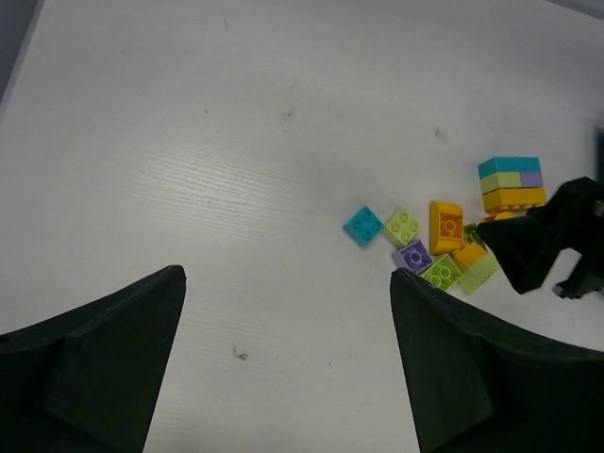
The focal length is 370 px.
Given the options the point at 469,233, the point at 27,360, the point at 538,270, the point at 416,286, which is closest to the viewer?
the point at 27,360

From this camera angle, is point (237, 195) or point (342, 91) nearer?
point (237, 195)

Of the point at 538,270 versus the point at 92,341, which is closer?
the point at 92,341

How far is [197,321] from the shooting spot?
0.371 meters

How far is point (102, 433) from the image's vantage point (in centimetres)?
8.9

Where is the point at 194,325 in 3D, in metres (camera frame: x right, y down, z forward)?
(-0.104, 0.093, 0.370)

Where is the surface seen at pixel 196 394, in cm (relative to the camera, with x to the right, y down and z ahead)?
(-9.9, 16.0, 35.9)

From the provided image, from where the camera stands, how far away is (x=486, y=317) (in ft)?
0.303

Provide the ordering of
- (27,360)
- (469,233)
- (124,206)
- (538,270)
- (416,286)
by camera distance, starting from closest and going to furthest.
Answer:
(27,360) → (416,286) → (538,270) → (124,206) → (469,233)

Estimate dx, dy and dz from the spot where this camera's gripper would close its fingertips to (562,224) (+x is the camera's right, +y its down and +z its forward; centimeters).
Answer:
(18.3, -2.2, 9.6)

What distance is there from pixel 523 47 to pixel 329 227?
39.7 centimetres

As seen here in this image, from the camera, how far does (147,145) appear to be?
39.2 centimetres

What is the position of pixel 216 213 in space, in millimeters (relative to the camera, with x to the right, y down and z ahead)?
(-87, -20, 393)

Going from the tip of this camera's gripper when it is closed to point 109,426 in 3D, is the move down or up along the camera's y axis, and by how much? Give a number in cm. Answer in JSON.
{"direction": "down", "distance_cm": 3.2}

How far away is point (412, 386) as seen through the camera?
0.388 feet

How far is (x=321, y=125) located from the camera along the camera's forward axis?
1.426 ft

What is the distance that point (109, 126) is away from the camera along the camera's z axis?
0.387 m

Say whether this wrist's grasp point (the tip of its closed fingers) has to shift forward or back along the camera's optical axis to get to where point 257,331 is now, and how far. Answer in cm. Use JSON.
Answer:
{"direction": "forward", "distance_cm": 23.1}

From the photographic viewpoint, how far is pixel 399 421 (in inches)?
15.50

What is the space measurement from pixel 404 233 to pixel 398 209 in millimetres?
38

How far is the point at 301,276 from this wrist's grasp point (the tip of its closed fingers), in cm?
25.2

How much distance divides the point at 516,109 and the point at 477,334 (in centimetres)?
52.5

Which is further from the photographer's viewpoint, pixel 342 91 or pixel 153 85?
pixel 342 91

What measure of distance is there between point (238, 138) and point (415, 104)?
230 millimetres

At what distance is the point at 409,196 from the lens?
1.448 ft

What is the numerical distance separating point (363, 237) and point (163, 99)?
26.6cm

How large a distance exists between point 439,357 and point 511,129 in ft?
1.622
